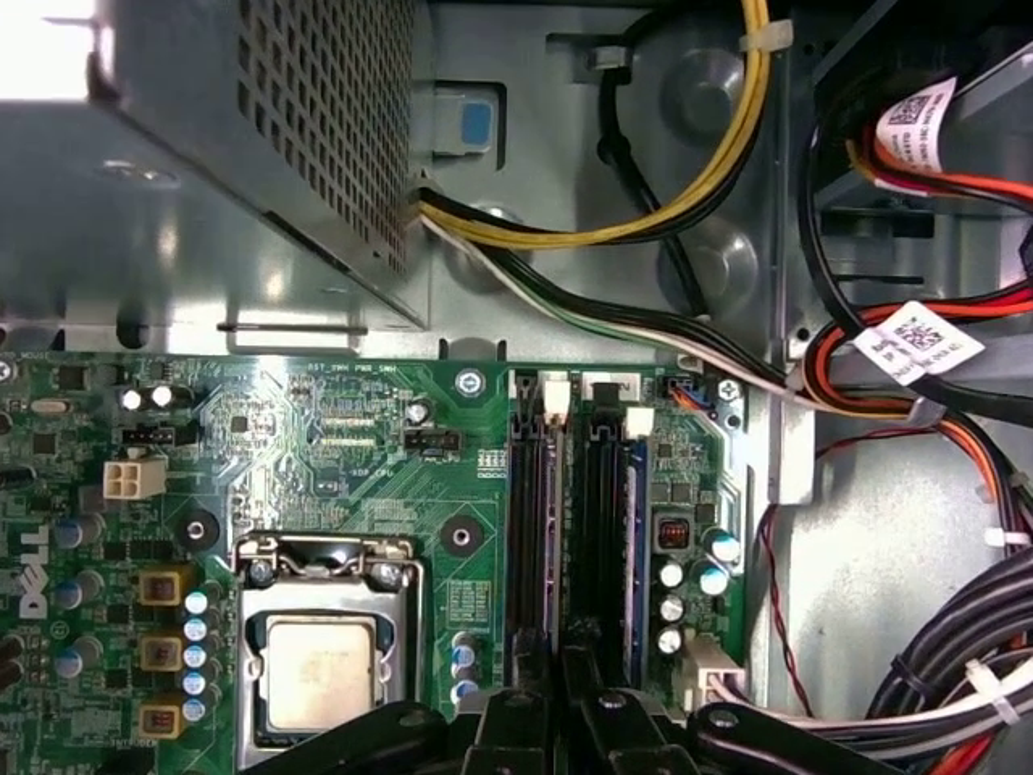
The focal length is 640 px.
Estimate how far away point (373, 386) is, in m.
0.18
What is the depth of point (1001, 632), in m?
0.13
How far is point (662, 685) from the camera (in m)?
0.17
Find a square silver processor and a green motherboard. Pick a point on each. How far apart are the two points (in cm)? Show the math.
Square silver processor: pixel (317, 678), depth ≈ 17.5 cm
Green motherboard: pixel (134, 483), depth ≈ 16.8 cm
Offset across the image ≈ 7.2 cm
Depth offset = 17.5 − 16.8 = 0.7 cm
Distance = √(offset across the image² + depth offset²) = √(7.2² + 0.7²) = 7.2 cm
